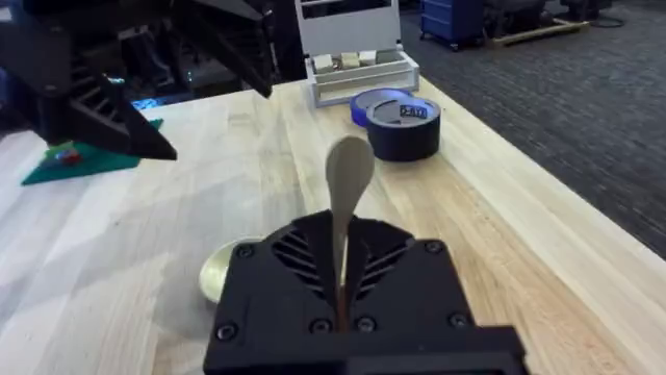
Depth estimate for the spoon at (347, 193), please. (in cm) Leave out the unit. 17
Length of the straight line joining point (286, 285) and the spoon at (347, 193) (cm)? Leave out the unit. 6
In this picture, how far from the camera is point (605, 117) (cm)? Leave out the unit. 223
